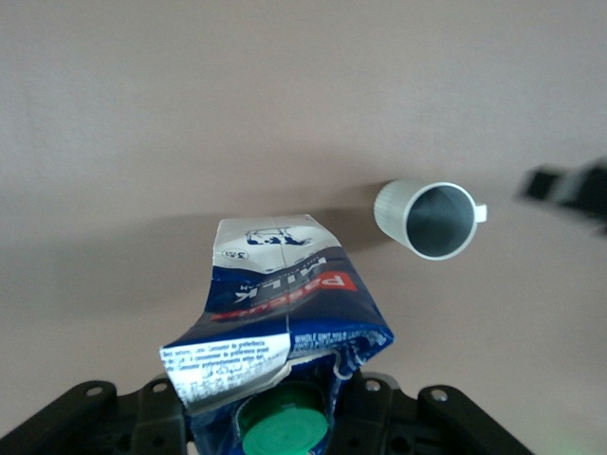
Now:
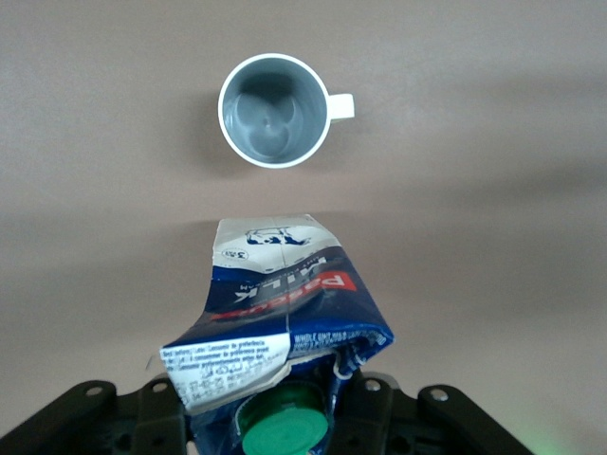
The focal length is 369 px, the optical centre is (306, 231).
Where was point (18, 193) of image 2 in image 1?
hidden
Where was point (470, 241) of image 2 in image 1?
[542, 299]
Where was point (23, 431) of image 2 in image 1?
on the gripper
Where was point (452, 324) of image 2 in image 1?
[523, 363]
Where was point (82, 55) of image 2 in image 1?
[278, 162]
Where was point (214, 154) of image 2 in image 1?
[363, 234]
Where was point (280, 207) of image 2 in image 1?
[406, 273]
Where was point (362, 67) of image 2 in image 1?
[475, 170]
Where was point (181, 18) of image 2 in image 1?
[351, 135]
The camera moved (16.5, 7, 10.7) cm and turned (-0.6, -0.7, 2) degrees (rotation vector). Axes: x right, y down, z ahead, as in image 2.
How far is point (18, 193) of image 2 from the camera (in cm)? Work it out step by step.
Match in image 1: hidden, so can't triangulate
Depth by eye: about 32.9 cm
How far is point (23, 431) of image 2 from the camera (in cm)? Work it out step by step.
Match in image 1: it moves with the camera, so can't triangulate
Depth by eye: about 9.3 cm
